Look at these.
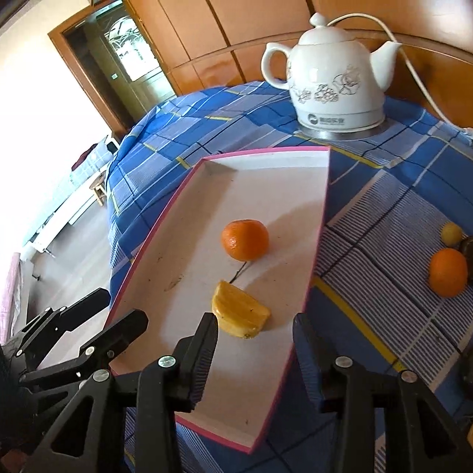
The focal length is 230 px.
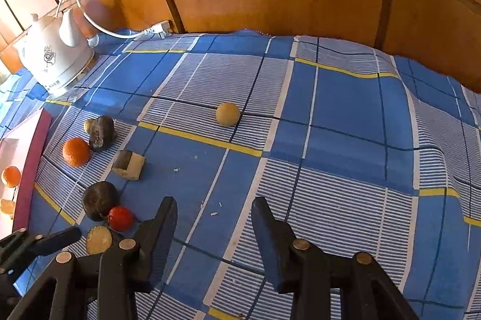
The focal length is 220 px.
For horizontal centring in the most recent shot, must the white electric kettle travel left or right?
Right.
